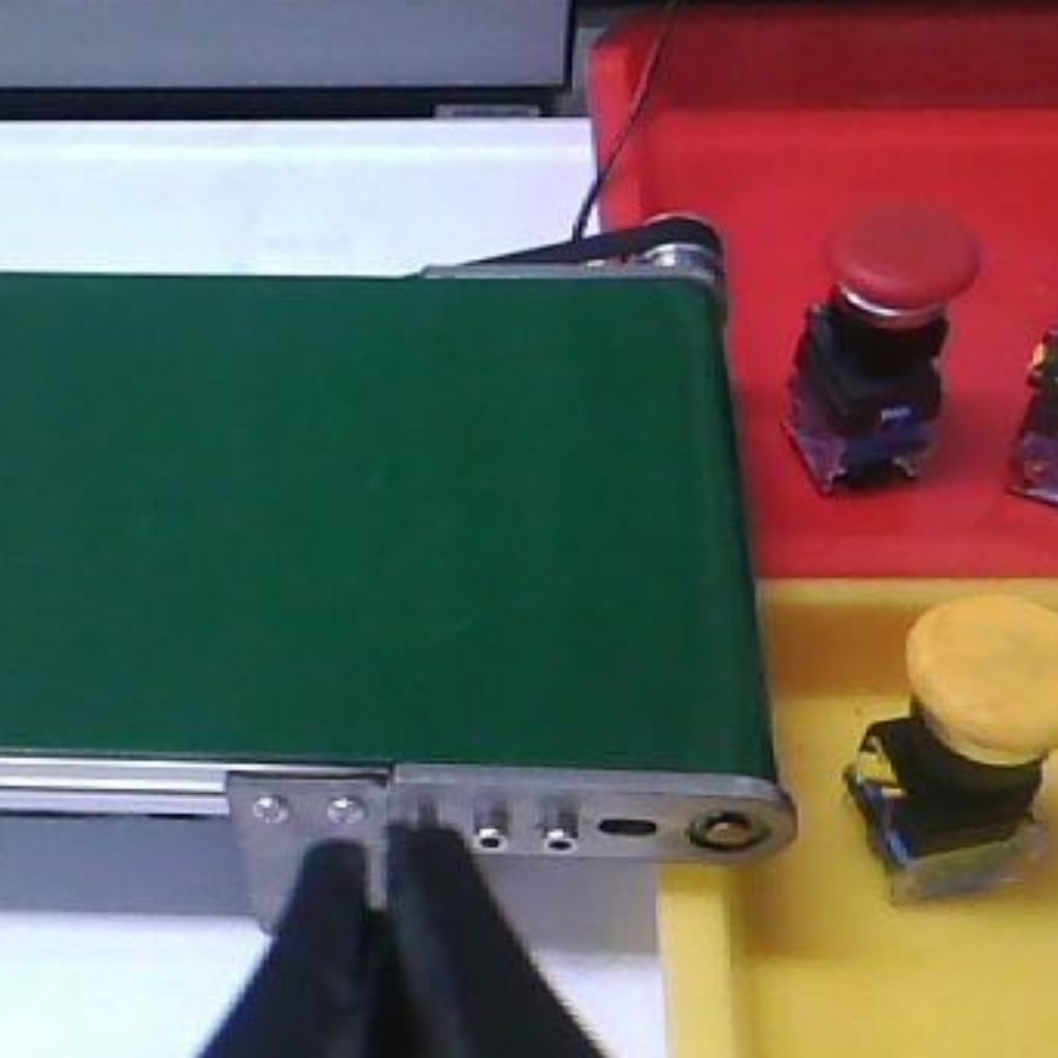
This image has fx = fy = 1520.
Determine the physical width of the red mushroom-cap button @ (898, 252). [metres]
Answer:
About 0.036 m
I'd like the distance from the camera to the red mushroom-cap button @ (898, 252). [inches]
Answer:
About 15.1 in
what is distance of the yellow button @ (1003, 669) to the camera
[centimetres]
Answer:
About 30.4 cm
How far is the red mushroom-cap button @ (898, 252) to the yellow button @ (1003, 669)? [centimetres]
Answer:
About 12.6 cm
